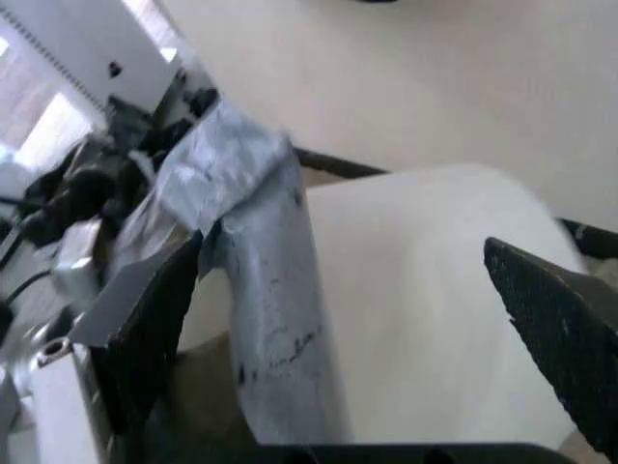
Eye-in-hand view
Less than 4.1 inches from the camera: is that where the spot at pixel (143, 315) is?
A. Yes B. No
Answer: A
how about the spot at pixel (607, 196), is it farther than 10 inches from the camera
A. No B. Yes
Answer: B
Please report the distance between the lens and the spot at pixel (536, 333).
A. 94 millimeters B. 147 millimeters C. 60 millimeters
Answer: A
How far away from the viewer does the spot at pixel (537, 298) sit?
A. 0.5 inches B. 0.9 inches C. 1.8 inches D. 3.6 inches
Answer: D
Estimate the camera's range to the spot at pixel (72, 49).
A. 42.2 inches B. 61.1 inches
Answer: A
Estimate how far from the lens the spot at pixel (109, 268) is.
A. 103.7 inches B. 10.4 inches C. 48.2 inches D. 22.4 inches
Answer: B
